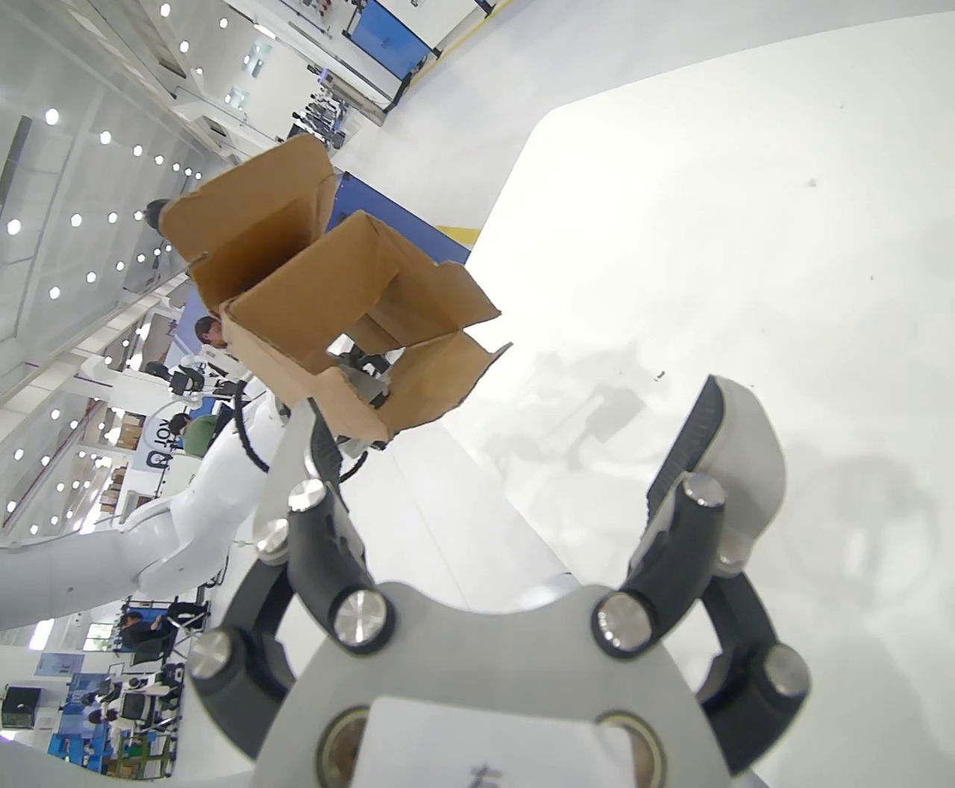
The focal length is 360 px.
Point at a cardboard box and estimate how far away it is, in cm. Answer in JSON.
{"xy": [286, 288], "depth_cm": 15.4}
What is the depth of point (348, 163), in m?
5.671
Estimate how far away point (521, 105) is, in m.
2.296
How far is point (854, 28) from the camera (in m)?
0.303
